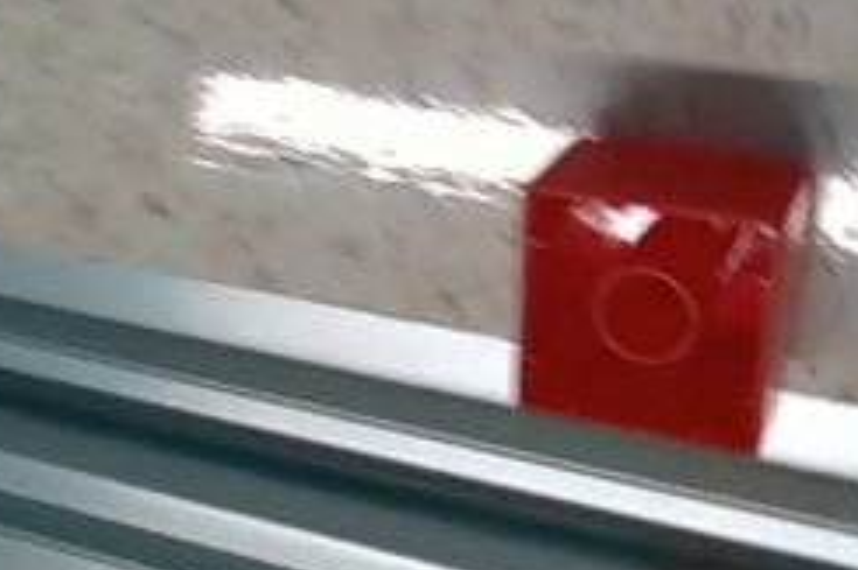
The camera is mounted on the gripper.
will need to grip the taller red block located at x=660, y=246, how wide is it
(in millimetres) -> I'd say 33mm.
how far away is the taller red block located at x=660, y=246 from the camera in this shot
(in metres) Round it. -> About 0.16m.
